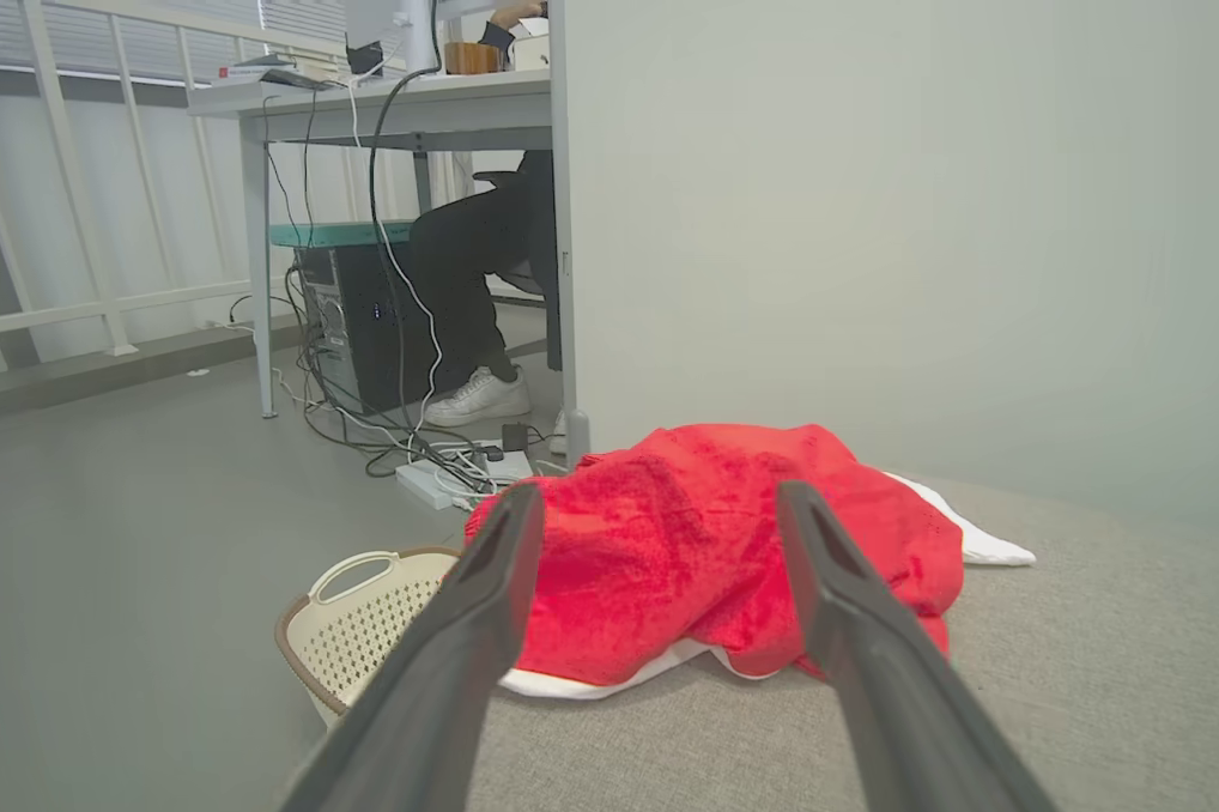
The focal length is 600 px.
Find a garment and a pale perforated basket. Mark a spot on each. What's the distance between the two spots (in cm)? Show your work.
Garment: pixel (663, 576), depth ≈ 29.1 cm
Pale perforated basket: pixel (339, 632), depth ≈ 70.4 cm
Offset across the image ≈ 43.3 cm
Depth offset = 70.4 - 29.1 = 41.3 cm
Total distance = √(offset across the image² + depth offset²) = √(43.3² + 41.3²) = 59.8 cm
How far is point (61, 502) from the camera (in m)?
1.197
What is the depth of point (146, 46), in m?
1.748
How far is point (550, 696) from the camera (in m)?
0.269
